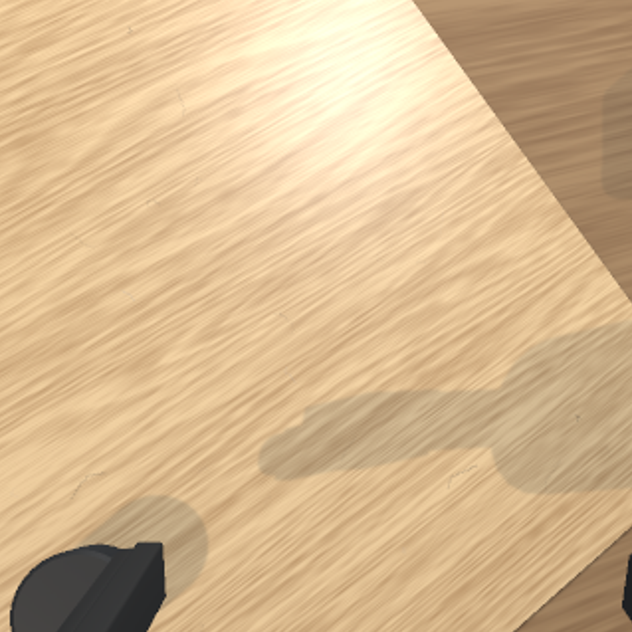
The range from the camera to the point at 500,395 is 234mm.
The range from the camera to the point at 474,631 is 209mm.
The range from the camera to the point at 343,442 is 222mm.
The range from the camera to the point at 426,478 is 222mm.
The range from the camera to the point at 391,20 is 273mm.
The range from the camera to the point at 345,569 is 210mm.
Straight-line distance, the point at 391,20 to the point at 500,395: 154mm.
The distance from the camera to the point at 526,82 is 277mm.
